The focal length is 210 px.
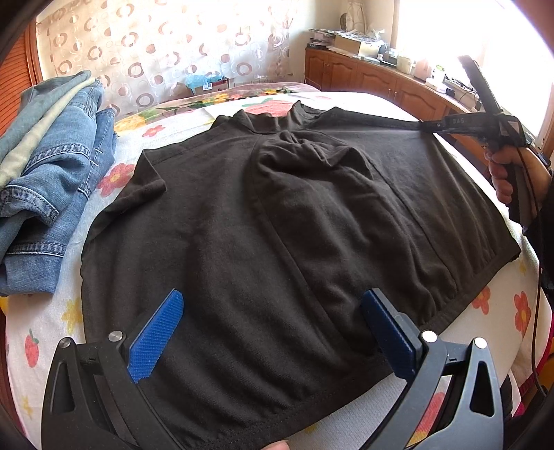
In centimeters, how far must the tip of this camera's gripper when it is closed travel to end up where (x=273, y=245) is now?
2.9

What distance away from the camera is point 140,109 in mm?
1370

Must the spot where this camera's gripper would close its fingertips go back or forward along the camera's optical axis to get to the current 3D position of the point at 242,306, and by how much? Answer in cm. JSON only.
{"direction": "back", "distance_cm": 2.6}

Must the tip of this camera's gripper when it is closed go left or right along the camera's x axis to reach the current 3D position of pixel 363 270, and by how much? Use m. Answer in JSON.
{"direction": "right", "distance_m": 0.053}

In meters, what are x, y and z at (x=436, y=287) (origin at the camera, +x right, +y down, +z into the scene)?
(0.107, 0.034, 0.106)

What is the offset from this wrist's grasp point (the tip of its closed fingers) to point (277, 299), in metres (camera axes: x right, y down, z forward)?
(0.003, -0.002, -0.024)

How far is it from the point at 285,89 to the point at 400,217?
1298 mm

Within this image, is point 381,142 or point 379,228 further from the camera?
point 381,142

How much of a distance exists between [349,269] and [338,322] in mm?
31

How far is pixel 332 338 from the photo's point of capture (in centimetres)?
9.3

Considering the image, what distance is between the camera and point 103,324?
0.304ft

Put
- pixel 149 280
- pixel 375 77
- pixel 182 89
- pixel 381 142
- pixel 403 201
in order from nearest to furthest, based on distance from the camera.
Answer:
pixel 149 280, pixel 403 201, pixel 381 142, pixel 375 77, pixel 182 89

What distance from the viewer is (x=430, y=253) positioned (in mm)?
120

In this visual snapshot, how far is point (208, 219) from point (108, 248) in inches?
3.22

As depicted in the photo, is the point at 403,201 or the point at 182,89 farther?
the point at 182,89

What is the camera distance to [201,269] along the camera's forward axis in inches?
4.54

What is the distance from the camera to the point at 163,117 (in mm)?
869

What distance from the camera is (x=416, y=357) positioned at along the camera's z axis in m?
0.053

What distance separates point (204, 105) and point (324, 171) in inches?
42.42

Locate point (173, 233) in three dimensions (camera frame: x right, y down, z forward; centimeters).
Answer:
(-6.6, -0.1, 13.3)

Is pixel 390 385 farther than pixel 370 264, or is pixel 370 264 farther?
pixel 370 264

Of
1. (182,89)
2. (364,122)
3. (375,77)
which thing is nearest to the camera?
(364,122)

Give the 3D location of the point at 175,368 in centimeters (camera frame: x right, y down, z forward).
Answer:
(-4.8, 6.6, 8.3)

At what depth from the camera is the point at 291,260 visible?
0.394ft

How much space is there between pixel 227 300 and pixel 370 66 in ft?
5.544

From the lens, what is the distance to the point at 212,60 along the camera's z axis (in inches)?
52.18
